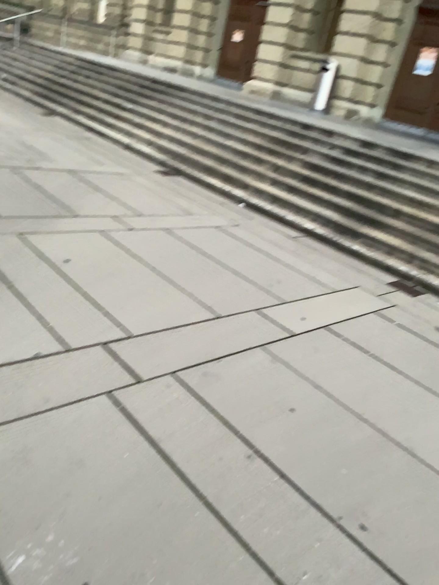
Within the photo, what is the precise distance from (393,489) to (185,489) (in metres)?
0.98

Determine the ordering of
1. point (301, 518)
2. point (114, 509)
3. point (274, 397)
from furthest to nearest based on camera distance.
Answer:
point (274, 397) → point (301, 518) → point (114, 509)

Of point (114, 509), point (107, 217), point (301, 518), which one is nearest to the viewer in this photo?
point (114, 509)

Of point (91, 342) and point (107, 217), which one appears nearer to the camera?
point (91, 342)

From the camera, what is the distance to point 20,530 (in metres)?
1.63

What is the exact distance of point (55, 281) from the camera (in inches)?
134

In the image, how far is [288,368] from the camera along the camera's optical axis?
3.03 metres

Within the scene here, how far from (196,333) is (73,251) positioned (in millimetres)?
1456

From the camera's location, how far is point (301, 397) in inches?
109

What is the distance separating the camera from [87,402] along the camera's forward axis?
229 centimetres

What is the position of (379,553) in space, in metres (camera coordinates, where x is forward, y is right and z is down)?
(1.88, 0.62, 1.03)

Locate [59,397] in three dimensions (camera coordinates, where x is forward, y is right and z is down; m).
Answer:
(2.28, -0.75, 0.53)

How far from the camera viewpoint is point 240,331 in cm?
334

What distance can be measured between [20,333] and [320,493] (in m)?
1.78

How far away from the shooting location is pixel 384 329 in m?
3.95

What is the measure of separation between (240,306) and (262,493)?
1855mm

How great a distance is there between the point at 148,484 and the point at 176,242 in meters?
3.08

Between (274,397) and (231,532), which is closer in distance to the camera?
(231,532)

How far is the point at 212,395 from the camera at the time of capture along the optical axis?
2.58m

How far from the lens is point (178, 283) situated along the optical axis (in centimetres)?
388

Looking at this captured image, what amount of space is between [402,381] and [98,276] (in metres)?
2.28

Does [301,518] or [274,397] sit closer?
[301,518]

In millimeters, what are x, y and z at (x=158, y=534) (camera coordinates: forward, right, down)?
(1728, -217, 887)
